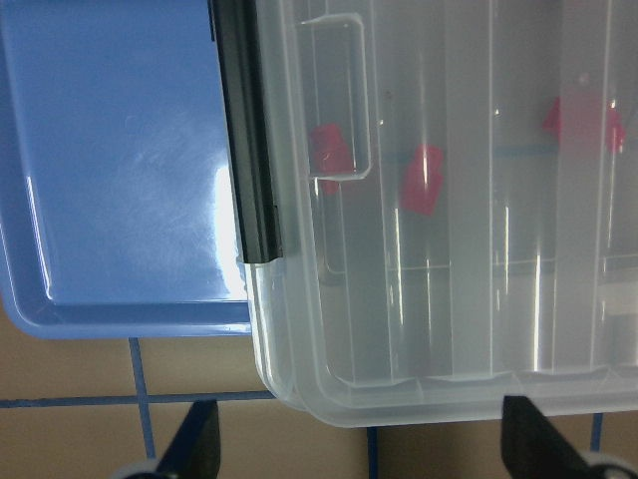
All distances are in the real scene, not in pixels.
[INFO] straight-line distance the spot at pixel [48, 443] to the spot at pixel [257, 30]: 49.1 cm
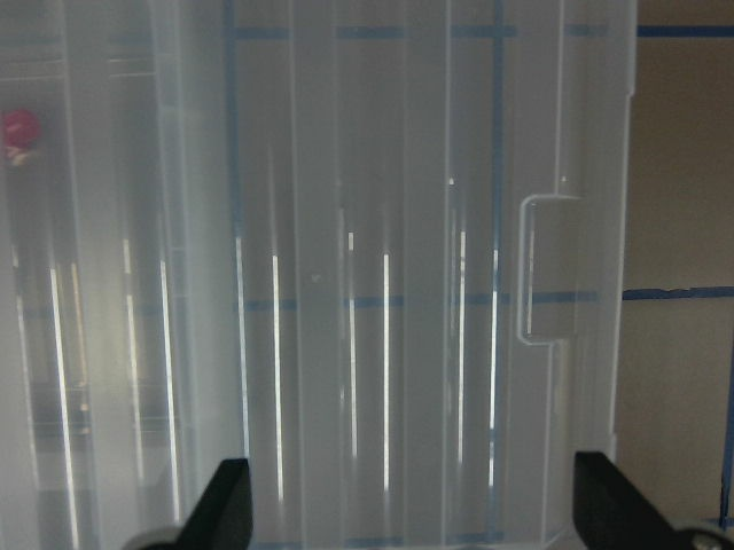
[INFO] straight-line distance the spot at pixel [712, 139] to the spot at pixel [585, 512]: 47.7 cm
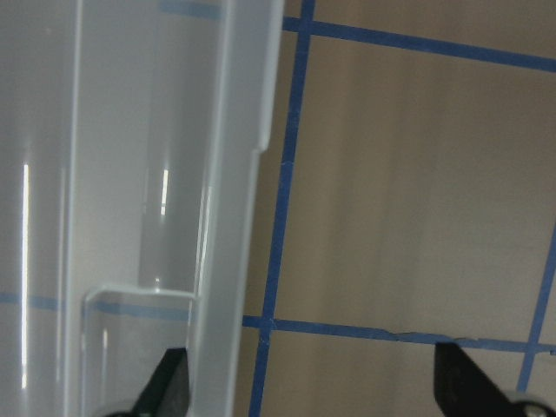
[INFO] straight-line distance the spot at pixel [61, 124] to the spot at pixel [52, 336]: 17.5 cm
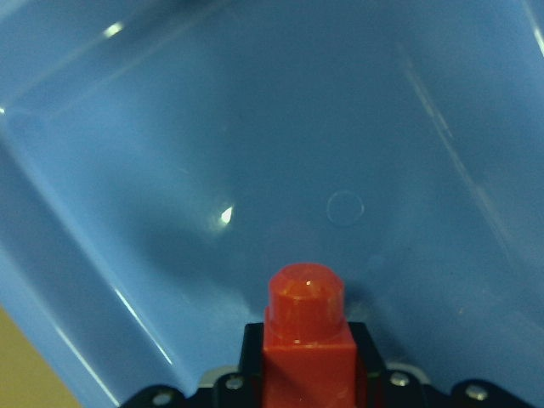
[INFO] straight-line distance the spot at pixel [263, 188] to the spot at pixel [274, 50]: 5.8 cm
